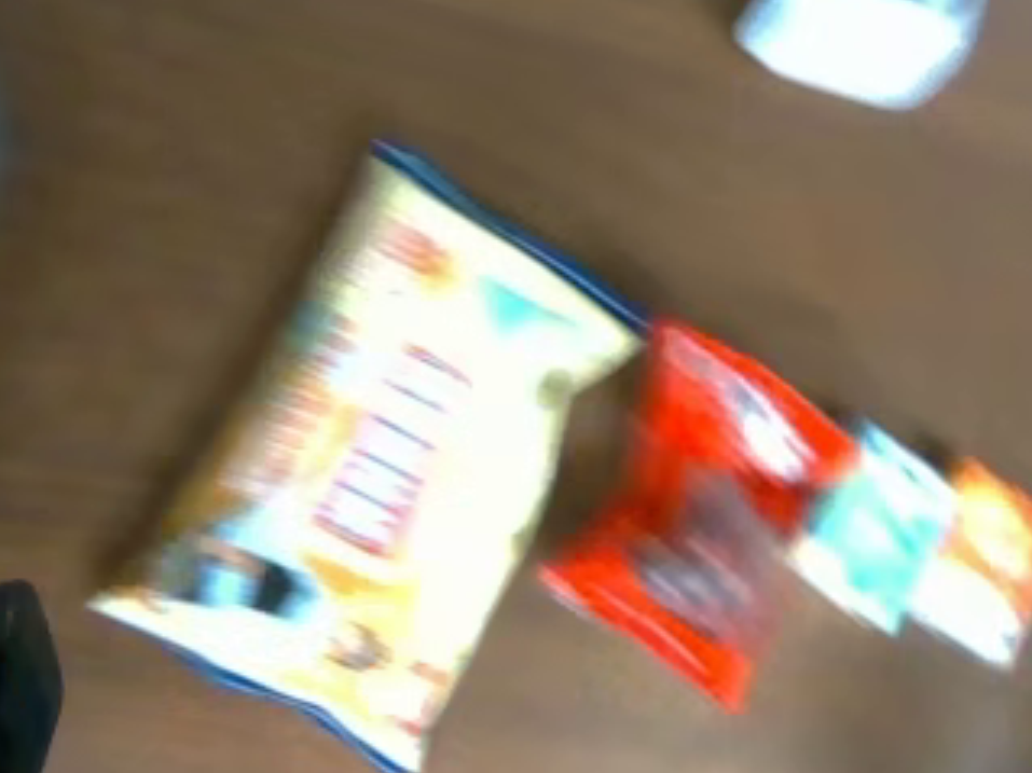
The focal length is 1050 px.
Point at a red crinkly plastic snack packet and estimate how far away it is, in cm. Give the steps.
Location: (674, 570)
Opposite edges: (641, 640), (765, 370)
Span in pixels = √((765 − 641)² + (640 − 370)²) = 297 px
Actual span ≈ 12.5 cm
Distance from the camera = focal length × actual span / span in pixels = 1050 × 12.5 / 297 = 44.2 cm
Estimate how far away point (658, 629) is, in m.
0.436
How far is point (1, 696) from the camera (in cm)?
8.7
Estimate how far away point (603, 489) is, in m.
0.483
